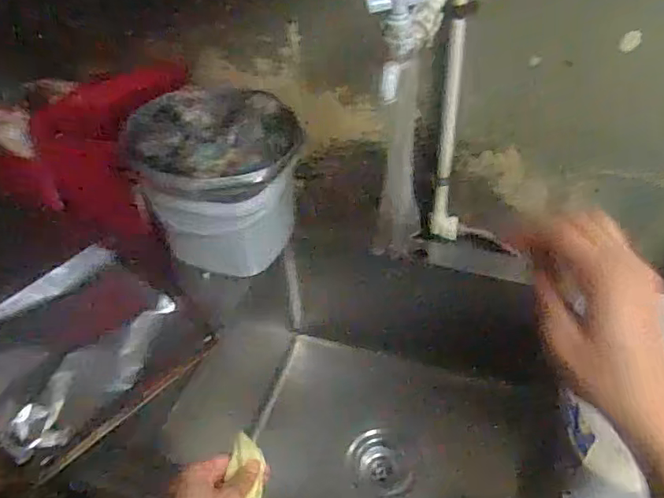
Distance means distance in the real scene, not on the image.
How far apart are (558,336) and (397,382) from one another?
2.515ft

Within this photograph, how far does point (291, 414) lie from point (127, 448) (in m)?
0.40

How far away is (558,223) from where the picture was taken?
12.33 inches

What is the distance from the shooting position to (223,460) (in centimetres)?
48.8

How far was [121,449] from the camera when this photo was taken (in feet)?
2.35

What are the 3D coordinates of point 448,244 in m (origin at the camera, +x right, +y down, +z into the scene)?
(0.201, -0.008, 0.940)

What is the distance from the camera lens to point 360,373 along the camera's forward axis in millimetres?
1055

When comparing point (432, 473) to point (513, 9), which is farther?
point (432, 473)

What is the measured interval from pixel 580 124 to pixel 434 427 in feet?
1.89

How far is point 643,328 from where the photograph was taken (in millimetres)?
282

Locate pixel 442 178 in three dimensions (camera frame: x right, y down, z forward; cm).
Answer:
(17.7, -11.3, 87.2)

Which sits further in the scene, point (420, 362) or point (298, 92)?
point (420, 362)

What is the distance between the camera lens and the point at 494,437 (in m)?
0.94

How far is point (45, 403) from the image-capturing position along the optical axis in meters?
0.70

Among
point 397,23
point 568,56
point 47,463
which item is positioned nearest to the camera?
point 397,23

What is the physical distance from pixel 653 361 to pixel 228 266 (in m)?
0.70

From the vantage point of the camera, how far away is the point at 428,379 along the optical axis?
1.01 metres

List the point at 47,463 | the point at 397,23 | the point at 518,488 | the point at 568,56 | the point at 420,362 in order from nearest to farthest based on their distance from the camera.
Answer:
the point at 397,23
the point at 47,463
the point at 568,56
the point at 518,488
the point at 420,362

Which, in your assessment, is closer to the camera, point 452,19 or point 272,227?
point 452,19

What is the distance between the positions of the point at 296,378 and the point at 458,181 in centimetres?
49.8

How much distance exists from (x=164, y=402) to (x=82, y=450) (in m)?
0.11

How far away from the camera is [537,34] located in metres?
0.83

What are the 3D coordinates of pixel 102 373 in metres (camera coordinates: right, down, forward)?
(-0.312, 0.170, 0.771)
